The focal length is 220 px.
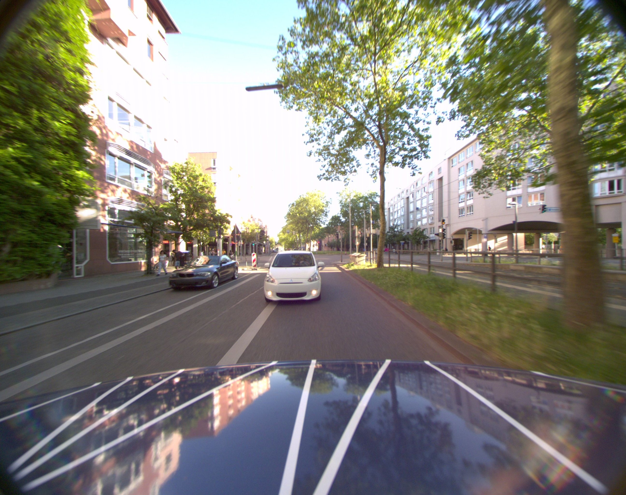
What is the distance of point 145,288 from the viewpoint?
9633 mm

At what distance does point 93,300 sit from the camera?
7.57 metres

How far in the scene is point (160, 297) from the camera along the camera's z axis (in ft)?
26.7

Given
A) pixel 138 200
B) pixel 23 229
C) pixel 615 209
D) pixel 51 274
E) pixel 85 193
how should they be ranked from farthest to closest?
pixel 615 209 → pixel 138 200 → pixel 85 193 → pixel 51 274 → pixel 23 229

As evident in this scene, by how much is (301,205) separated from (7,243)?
58.6 m

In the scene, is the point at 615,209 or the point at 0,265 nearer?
the point at 0,265

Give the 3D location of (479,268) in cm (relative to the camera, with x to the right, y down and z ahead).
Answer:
(1180, 131, 1574)

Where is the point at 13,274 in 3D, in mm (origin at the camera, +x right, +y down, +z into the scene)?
(-11112, 909, 8117)

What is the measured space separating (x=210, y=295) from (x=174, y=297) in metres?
1.30

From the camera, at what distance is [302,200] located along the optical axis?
6238 cm

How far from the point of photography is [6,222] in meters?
7.88

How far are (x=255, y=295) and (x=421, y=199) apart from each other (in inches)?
2404

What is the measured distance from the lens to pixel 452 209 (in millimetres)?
45898

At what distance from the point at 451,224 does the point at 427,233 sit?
968cm

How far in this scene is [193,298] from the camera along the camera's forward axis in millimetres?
7825

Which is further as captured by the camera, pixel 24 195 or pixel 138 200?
pixel 138 200

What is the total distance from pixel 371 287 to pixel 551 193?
18.4ft

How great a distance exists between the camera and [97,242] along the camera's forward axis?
13.2 m

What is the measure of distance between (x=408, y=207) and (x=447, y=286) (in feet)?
225

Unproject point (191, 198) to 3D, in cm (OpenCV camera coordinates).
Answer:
(-1086, -456, 1938)

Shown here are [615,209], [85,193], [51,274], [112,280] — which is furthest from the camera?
[615,209]

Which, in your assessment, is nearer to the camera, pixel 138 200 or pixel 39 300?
pixel 39 300

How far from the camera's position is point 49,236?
937cm
